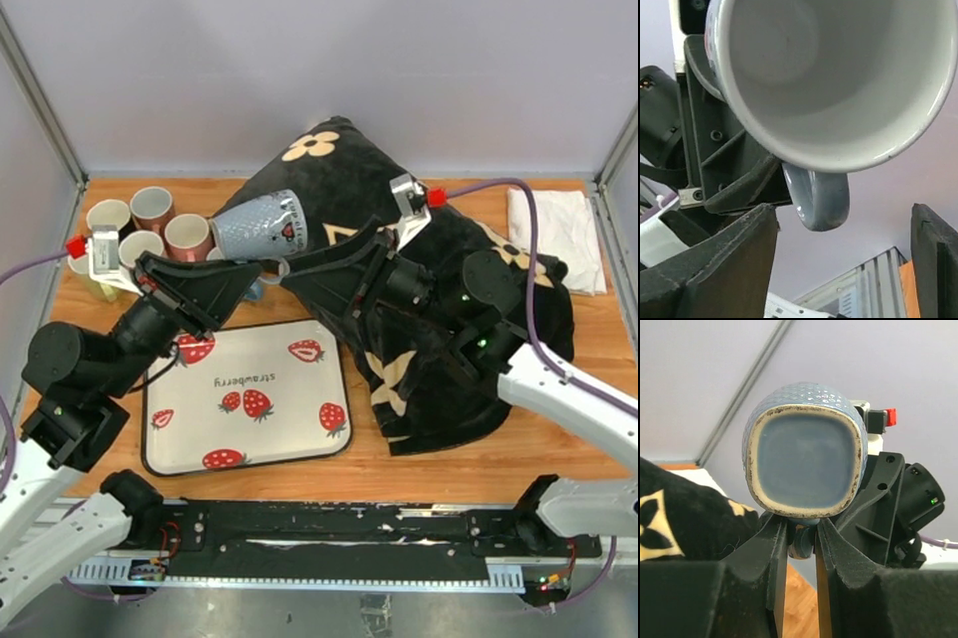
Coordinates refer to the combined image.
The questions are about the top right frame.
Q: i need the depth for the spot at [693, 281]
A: Looking through the camera, the spot at [693, 281] is about 8 cm away.
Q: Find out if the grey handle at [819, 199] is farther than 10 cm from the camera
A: yes
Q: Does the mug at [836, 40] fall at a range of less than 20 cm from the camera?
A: yes
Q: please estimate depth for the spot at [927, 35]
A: By my estimate, the spot at [927, 35] is 13 cm from the camera.
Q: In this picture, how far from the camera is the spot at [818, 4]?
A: By my estimate, the spot at [818, 4] is 14 cm from the camera.
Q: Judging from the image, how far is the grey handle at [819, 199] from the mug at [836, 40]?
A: A string stretched from the grey handle at [819, 199] to the mug at [836, 40] would measure 6 cm.
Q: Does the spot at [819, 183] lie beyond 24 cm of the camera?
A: no
